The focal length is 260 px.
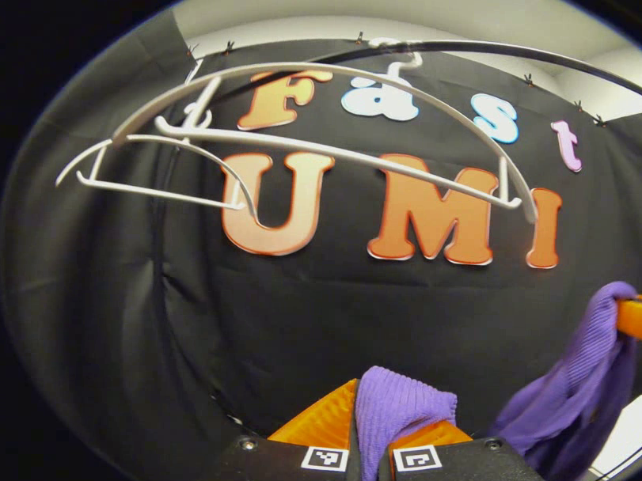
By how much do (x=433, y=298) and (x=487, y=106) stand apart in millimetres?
690

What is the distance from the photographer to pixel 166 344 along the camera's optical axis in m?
0.595

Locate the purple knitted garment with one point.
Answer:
(396, 408)

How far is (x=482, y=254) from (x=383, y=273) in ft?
0.865

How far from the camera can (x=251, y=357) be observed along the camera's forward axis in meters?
0.660

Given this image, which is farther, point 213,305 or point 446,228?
point 213,305

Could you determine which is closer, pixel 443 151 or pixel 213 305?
pixel 443 151

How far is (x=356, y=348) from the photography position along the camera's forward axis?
59.7 cm

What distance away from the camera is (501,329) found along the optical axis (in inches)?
21.28

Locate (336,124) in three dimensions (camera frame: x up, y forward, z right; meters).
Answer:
(0.349, 0.608, 0.025)

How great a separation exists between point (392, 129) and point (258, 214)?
0.426m

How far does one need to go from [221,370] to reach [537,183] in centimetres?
120.9

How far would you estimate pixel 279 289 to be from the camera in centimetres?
63.5

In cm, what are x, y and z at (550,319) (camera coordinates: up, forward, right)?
(-27.5, 51.6, 71.5)

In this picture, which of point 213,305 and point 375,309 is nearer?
point 375,309

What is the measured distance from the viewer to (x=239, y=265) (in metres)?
0.668

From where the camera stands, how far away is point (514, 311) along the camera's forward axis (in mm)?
540

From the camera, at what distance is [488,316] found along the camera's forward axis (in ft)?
1.793

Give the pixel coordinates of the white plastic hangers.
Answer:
(309,148)
